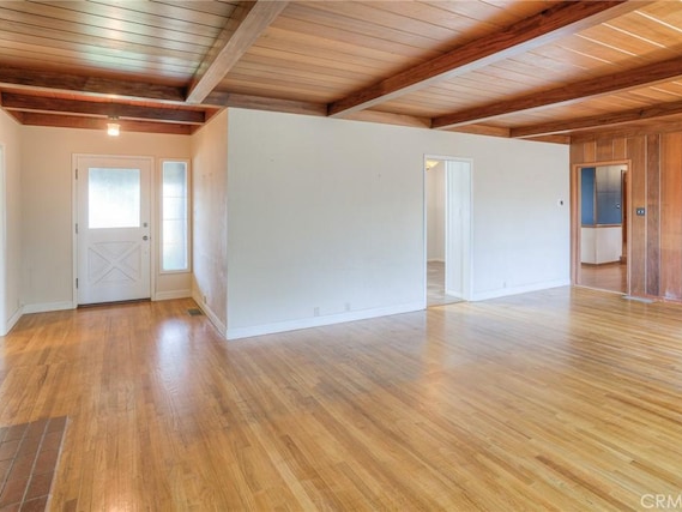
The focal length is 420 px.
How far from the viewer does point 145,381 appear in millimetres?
3524

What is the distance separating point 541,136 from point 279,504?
6.89 m

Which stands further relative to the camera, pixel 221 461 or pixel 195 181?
pixel 195 181

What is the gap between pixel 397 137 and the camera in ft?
18.8

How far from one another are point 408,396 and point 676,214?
574cm

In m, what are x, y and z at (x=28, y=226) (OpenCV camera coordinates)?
(-4.30, -0.41, 5.75)

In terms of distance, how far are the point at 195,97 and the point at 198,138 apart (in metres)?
2.13

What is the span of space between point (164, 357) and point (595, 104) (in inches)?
226

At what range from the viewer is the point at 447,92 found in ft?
15.1

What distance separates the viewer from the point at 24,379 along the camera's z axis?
3.52m

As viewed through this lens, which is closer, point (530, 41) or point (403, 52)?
point (530, 41)

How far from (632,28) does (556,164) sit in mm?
4816

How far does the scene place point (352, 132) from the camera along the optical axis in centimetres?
537

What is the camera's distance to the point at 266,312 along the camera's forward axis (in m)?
4.92

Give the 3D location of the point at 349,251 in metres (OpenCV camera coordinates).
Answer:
(0.10, -0.06, 5.42)

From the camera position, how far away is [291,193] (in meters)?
4.98

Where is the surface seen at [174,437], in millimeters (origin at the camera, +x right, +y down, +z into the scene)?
(-1059, 1148, 2676)

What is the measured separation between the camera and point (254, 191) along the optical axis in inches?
187

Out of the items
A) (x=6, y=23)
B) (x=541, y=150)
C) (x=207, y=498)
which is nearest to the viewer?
(x=207, y=498)

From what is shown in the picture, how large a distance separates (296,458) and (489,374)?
1.99m

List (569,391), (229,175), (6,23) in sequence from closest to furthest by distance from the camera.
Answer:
(6,23), (569,391), (229,175)

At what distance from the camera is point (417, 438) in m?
2.68

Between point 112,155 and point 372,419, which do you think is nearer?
point 372,419
